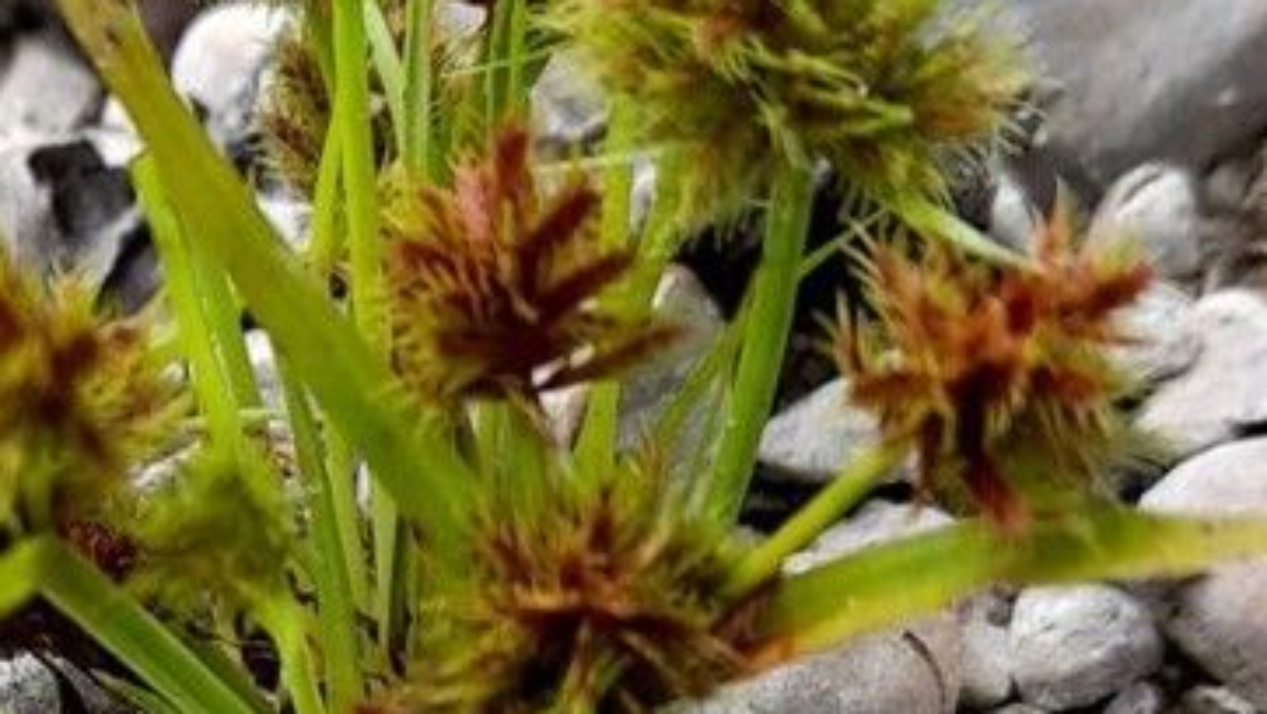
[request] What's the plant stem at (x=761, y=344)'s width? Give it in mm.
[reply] 3
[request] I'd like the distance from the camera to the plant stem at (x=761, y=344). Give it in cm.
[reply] 27.1
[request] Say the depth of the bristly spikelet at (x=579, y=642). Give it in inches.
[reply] 9.7
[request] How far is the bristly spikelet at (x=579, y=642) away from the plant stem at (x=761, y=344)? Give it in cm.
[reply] 3.2
